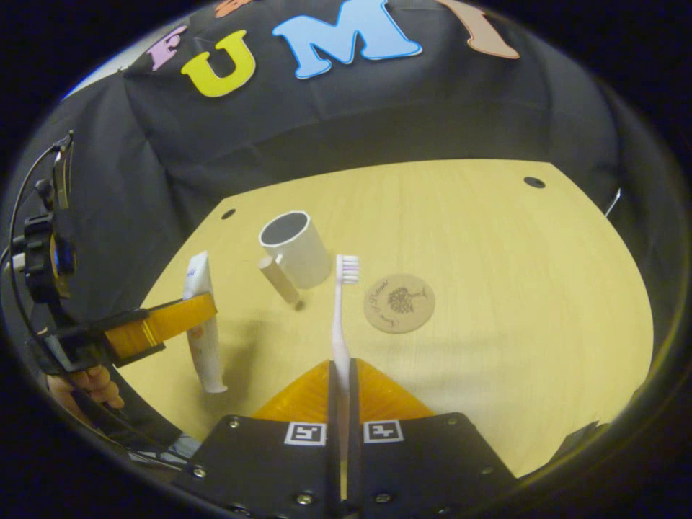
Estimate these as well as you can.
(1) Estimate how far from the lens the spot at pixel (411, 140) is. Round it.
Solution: 0.52 metres
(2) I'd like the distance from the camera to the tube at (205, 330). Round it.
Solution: 0.21 metres
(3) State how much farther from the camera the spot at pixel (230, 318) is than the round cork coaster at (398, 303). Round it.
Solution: 0.05 metres
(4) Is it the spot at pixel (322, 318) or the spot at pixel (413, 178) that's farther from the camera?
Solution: The spot at pixel (413, 178)
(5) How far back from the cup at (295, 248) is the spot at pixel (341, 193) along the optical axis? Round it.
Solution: 0.26 metres
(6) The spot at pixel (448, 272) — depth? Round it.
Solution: 0.32 metres
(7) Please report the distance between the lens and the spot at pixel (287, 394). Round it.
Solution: 0.10 metres
